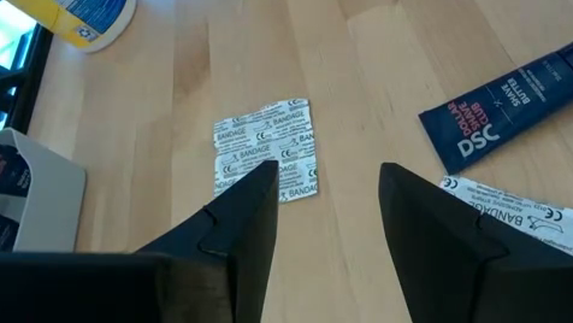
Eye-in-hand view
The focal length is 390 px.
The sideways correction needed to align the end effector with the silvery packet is 1.2 inches to the left.
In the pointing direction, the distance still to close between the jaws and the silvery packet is 7.3 inches.
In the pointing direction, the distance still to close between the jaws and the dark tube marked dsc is 4.3 inches.
